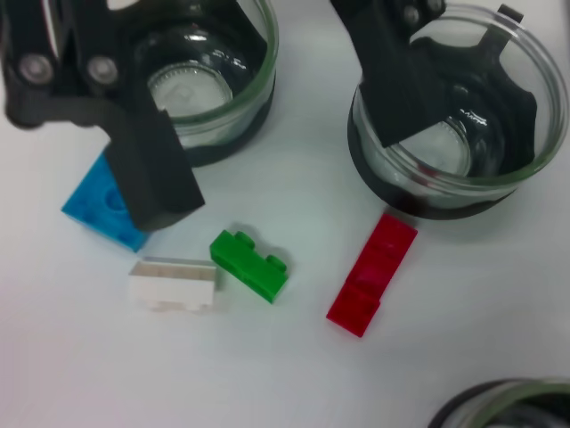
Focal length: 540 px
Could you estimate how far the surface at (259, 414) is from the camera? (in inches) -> 8.0 inches or so.
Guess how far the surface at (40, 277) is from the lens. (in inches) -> I'd say 8.5 inches.
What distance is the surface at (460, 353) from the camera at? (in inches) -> 8.4 inches or so.
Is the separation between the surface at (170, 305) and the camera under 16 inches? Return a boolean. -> True
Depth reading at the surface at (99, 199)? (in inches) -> Depth: 8.4 inches.
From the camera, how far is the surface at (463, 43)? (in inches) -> 8.6 inches from the camera.
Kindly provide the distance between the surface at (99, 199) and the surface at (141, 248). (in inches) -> It's about 1.0 inches.
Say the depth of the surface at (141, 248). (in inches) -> It's roughly 8.6 inches from the lens.
